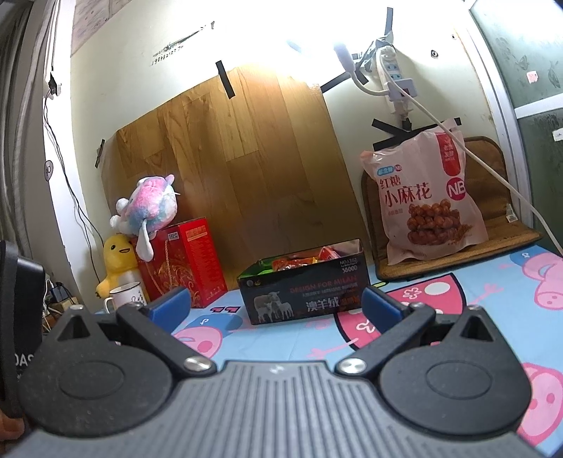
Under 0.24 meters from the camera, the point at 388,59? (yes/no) no
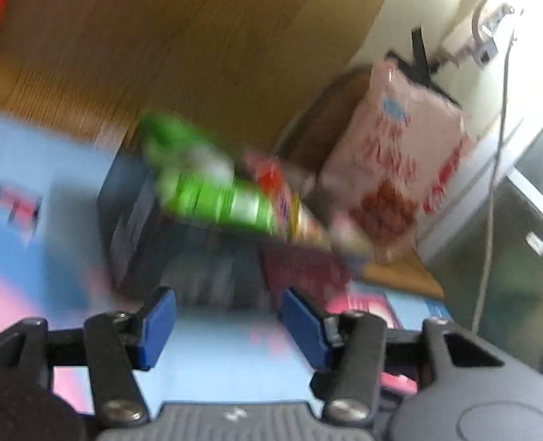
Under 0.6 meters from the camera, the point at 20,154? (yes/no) yes
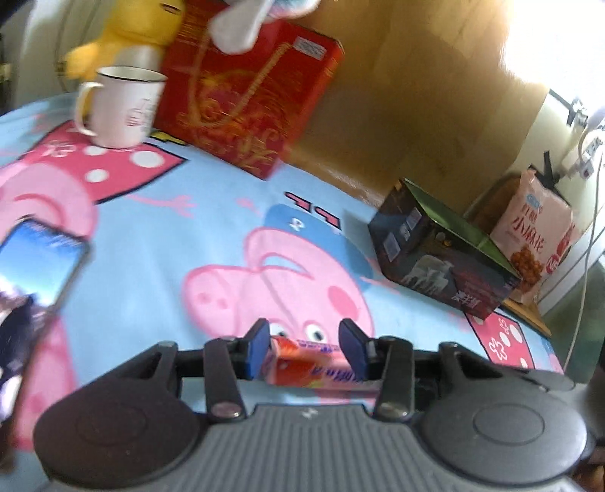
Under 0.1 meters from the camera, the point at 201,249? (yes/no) no
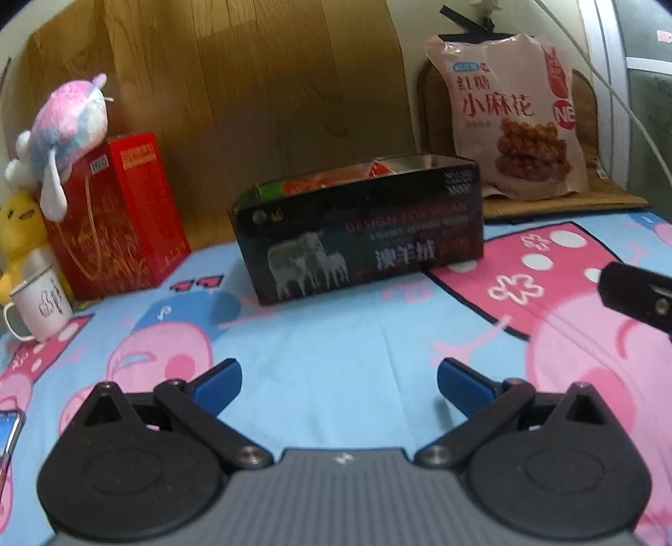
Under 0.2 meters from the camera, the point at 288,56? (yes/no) no
